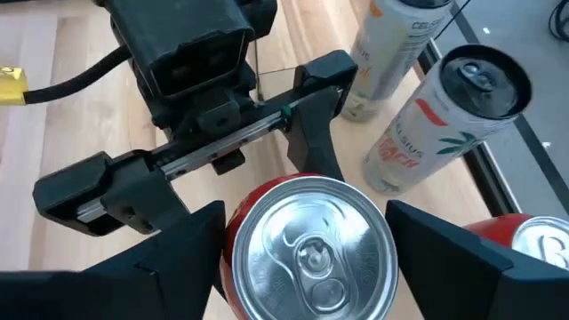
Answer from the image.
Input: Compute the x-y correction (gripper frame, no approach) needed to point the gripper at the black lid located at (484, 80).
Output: right: 0.113 m, up: 0.041 m
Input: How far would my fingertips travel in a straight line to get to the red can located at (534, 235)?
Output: 0.159 m
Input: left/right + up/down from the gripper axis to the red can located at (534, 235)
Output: right: 0.143 m, down: 0.047 m
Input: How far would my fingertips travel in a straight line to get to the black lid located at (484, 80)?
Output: 0.148 m
